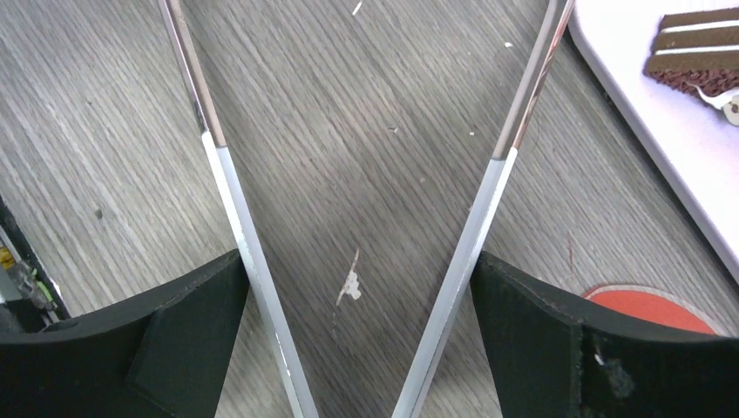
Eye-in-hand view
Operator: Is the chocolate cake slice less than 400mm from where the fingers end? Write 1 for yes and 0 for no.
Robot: 1
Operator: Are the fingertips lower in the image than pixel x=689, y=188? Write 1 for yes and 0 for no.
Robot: 1.
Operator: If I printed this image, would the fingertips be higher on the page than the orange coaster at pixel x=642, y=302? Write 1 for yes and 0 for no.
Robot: 1.
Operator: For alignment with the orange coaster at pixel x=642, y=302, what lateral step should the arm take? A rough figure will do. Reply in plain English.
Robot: Estimate: 121mm to the right.
